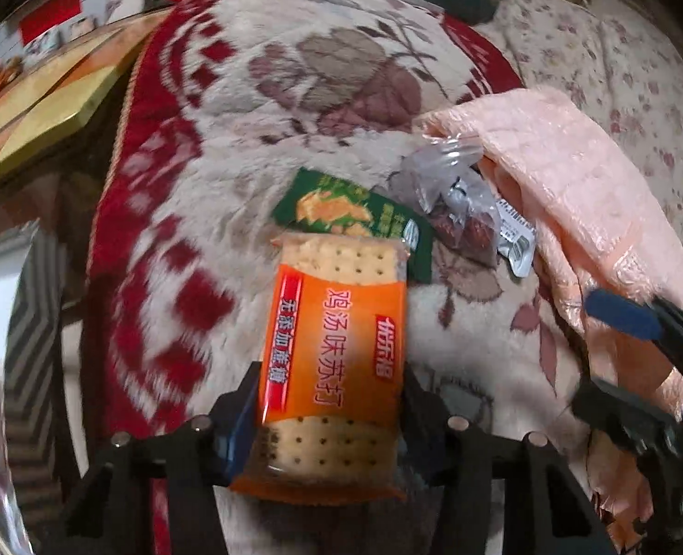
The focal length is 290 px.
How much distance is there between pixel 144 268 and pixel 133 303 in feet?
0.069

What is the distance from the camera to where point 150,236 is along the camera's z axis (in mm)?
139

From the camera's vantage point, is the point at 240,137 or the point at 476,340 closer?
the point at 476,340

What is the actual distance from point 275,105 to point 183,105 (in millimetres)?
85

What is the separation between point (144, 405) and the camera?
10.0cm

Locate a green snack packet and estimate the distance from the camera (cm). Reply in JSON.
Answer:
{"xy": [355, 212], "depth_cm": 15.8}

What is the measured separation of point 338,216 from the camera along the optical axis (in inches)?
6.05

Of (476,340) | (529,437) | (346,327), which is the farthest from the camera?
(476,340)

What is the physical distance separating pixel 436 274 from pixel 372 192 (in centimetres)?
6.5

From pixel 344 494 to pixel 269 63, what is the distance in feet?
0.987

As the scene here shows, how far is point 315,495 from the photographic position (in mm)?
78

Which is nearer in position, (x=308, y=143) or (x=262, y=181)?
(x=262, y=181)

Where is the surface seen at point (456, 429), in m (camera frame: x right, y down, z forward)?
(0.034, 0.044, 0.069)

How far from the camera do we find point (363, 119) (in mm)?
249

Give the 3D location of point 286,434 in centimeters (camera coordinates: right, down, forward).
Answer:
(-1.9, 5.4, 8.6)

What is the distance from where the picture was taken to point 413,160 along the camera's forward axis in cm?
16.2

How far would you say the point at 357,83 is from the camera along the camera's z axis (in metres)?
0.226

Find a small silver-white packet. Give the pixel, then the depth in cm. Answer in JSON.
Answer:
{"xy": [515, 240], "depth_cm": 18.4}

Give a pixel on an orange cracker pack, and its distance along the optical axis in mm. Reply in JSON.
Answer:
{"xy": [332, 347], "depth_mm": 100}

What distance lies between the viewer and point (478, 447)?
61 mm
